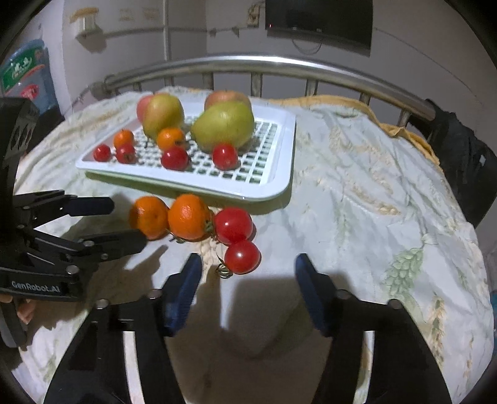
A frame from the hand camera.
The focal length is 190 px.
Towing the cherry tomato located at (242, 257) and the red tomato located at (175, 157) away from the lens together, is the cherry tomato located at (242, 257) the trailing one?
yes
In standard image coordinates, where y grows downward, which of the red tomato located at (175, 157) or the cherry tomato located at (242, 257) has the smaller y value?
the red tomato
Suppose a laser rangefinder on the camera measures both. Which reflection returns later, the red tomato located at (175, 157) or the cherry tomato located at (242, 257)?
the red tomato
